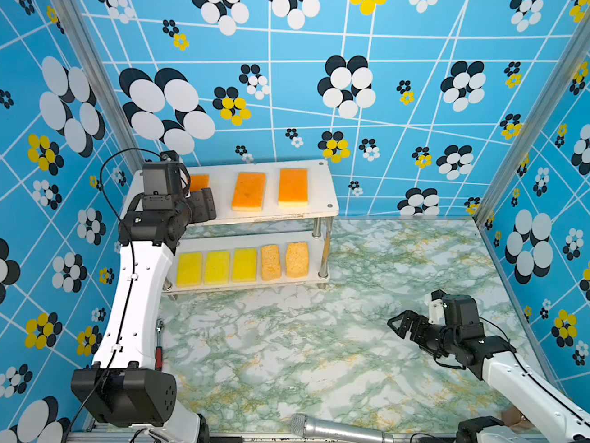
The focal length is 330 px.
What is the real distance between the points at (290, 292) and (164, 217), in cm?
58.0
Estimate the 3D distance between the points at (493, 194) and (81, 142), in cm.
126.3
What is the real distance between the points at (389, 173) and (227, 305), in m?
0.683
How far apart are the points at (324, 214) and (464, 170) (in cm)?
62.6
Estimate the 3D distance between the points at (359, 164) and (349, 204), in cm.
17.6
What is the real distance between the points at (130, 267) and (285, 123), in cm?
67.9
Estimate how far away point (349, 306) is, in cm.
100.0
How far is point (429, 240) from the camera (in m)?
1.167
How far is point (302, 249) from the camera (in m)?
1.018
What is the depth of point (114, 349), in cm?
42.2
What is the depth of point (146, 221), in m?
0.504
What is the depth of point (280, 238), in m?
1.084
